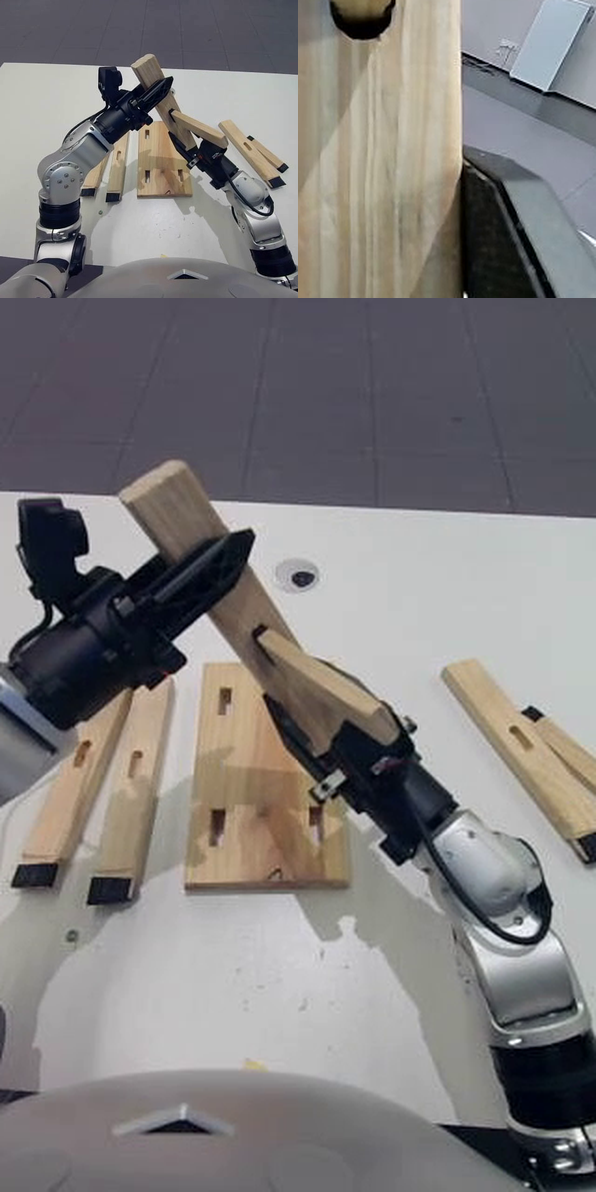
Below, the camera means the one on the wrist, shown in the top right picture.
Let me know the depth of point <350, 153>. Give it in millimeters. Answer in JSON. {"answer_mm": 82}
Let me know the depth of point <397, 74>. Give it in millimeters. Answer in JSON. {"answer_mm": 85}
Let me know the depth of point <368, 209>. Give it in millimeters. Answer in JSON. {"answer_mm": 83}
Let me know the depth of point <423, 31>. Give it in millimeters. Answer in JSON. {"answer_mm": 86}
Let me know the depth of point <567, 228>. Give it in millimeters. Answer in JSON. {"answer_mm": 70}
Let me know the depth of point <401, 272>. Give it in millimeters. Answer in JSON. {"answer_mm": 85}
